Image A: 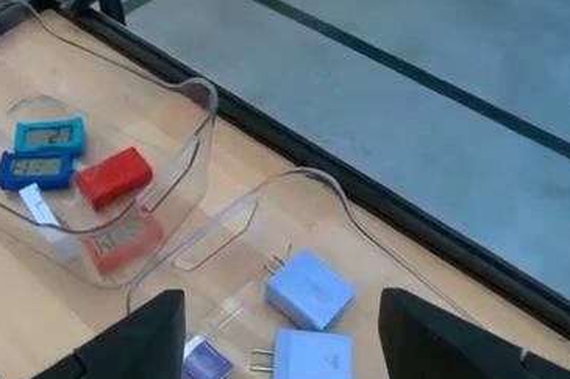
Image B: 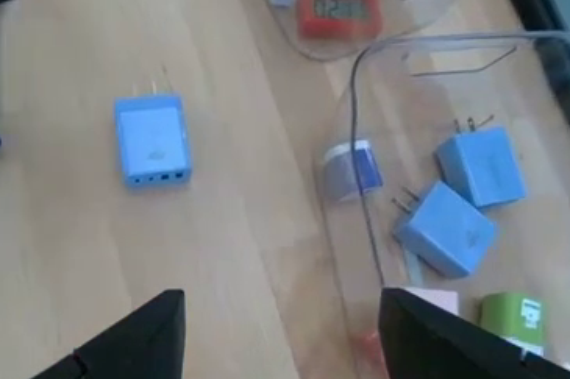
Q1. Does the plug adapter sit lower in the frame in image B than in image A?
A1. no

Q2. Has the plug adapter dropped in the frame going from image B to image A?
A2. yes

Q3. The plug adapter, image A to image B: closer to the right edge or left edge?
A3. left edge

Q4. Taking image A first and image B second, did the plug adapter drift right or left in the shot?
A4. left

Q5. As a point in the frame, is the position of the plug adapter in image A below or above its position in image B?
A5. below

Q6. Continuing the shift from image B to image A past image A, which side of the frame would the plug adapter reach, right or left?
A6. right

